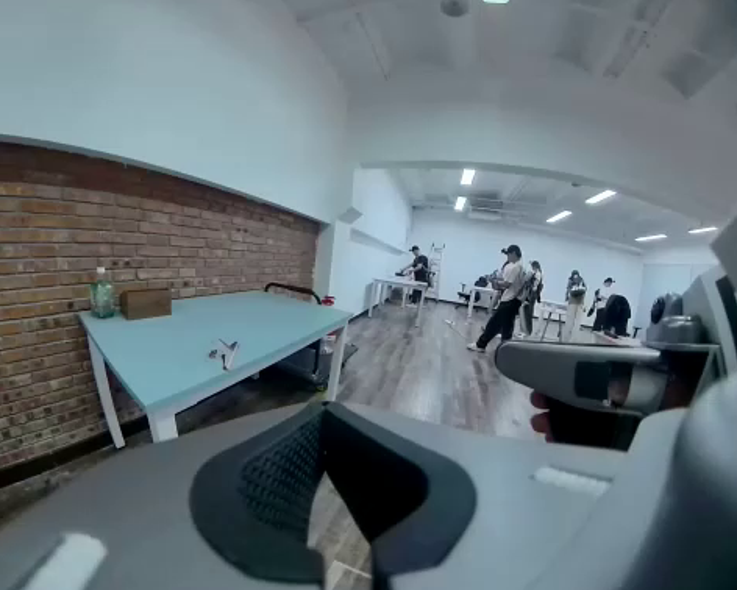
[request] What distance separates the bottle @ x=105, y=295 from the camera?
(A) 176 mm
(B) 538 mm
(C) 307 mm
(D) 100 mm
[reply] B
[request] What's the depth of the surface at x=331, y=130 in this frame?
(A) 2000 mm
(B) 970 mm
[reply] A
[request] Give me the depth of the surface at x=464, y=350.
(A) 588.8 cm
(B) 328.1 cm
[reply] B
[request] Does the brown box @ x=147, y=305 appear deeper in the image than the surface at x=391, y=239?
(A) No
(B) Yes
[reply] A
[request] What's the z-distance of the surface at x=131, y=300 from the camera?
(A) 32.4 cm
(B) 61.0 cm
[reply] B
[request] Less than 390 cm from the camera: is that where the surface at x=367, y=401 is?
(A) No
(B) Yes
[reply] B
